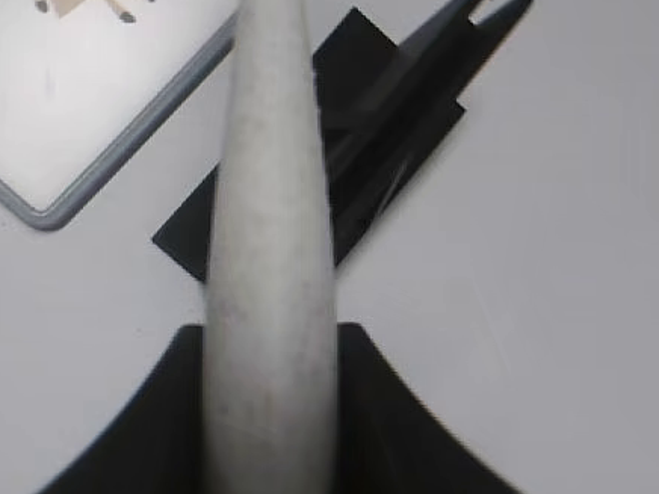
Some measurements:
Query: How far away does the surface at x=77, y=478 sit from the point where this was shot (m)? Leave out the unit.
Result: 0.076
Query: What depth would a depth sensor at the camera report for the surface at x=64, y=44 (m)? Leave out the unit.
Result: 0.339
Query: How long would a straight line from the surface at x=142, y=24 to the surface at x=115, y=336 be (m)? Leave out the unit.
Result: 0.150
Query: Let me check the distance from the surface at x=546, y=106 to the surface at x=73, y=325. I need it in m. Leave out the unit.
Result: 0.266
